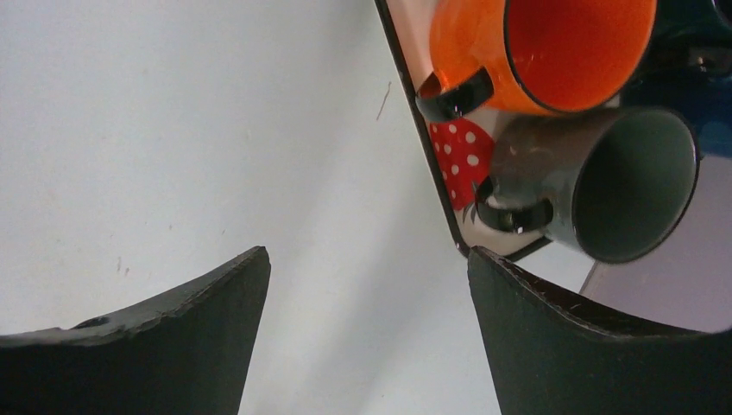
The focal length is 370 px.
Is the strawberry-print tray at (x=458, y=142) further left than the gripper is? nope
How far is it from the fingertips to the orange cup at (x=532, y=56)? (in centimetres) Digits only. 16.8
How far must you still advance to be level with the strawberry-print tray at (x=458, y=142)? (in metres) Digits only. 0.121
